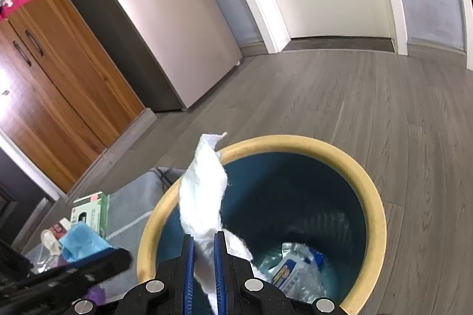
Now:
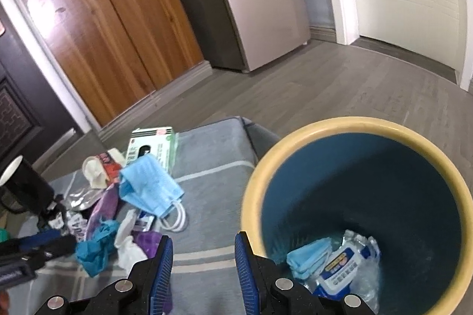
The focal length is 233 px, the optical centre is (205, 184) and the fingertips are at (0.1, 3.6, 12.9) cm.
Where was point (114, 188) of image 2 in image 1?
[62, 254]
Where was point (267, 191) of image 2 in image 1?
[161, 236]
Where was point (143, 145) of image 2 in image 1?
[81, 212]
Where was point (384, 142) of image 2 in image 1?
[284, 157]
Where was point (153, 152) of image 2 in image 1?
[88, 217]
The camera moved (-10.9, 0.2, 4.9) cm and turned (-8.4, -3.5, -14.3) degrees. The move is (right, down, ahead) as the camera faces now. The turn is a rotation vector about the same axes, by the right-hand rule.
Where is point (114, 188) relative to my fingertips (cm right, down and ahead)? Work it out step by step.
In image 1: (62, 254)
Lens distortion: too large to triangulate
Estimated depth ≈ 31.2 cm
Right of the camera ≈ -12.9 cm
Down from the camera ≈ 0.6 cm
From the fingertips = (right, down, depth) - fingertips = (-12.9, 0.6, 31.2) - (0.1, 3.6, 12.9) = (-13.0, -3.0, 18.3) cm
Between the fingers? no
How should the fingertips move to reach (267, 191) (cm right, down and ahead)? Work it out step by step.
In image 1: (161, 236)
Lens distortion: small
Without the rotation = (161, 236) rotated by (8.4, 3.5, 14.3) degrees = (169, 191)
Disparity in x = 169 - 267 = -98 px
Pixels from centre = 169 - 205 = -36 px
Depth = (focal length * move right - pixels from centre * move ahead) / disparity = (233 * (-10.9) - (-36) * 4.9) / (-98) = (-2539.7 - (-176.4)) / (-98) = -2363.3 / (-98) = 24.1 cm
Right of the camera ≈ 6.6 cm
Down from the camera ≈ 0.8 cm
From the fingertips = (right, down, depth) - fingertips = (6.6, 0.8, 24.1) - (0.1, 3.6, 12.9) = (6.5, -2.8, 11.2) cm
Between the fingers? no
